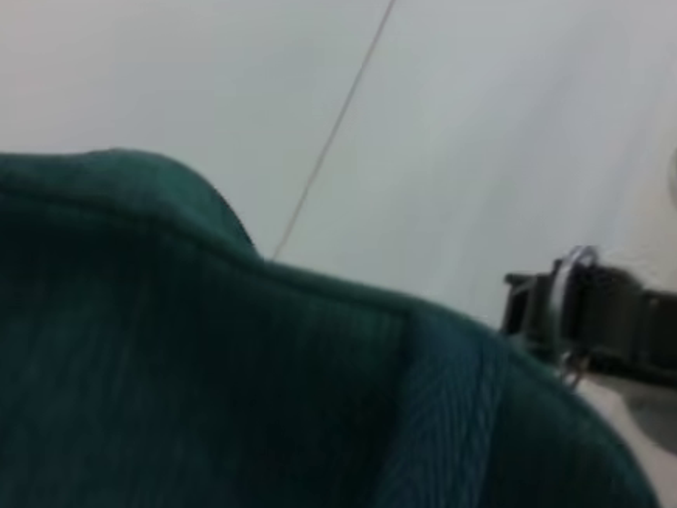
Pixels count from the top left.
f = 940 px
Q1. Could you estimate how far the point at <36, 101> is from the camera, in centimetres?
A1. Somewhere near 49.5 cm.

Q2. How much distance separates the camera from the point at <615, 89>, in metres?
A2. Approximately 1.167 m.

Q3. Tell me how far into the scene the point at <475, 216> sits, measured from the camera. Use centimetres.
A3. It's about 96.8 cm away.

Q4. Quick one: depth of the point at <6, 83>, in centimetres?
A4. 47.8 cm.

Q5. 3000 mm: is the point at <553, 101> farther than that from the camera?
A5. No

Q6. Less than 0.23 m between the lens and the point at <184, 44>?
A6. No

